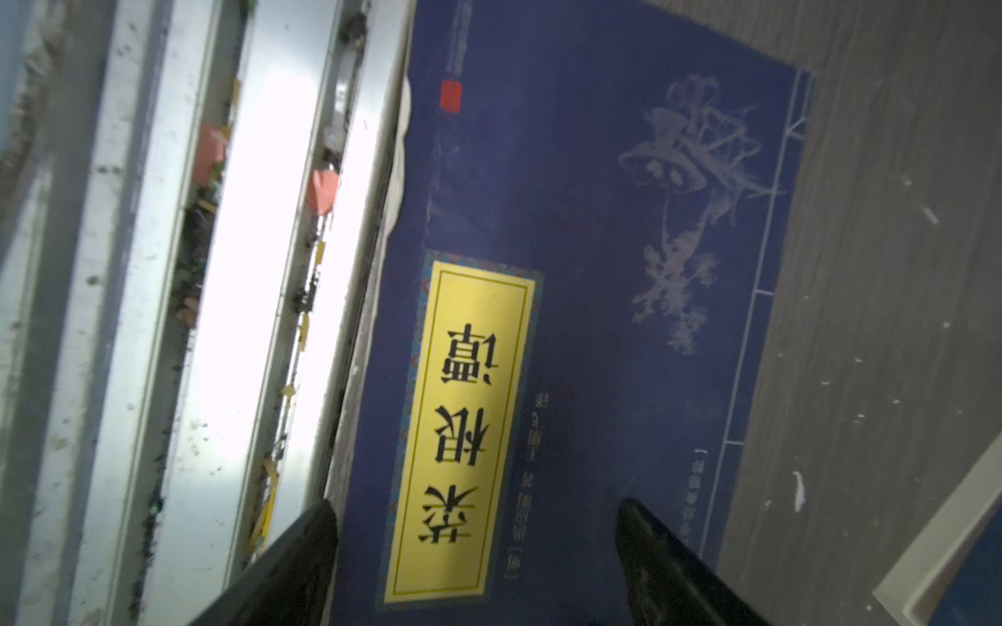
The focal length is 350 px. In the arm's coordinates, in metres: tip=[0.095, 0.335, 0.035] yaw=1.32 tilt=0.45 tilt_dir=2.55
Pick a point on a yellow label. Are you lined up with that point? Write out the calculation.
Yellow label: pixel (478, 311)
Spot straight below the gripper: (477, 488)
Error right in the image ≈ -0.001 m
Error up in the image ≈ 0.051 m
Image right, in the arm's axes = (cos(yaw), sin(yaw)) = (cos(1.32), sin(1.32)) = (0.248, 0.969)
Image up, in the arm's axes = (-sin(yaw), cos(yaw)) = (-0.969, 0.248)
Move = error right * image right + error up * image up = -0.001 * (0.248, 0.969) + 0.051 * (-0.969, 0.248) = (-0.050, 0.012) m
Target = tip + move = (0.095, 0.335) + (-0.050, 0.012) = (0.045, 0.347) m
Distance to move = sqrt((-0.050)^2 + 0.012^2) = 0.051 m
Lined up (within 0.02 m)? 0.051 >= 0.02, so no
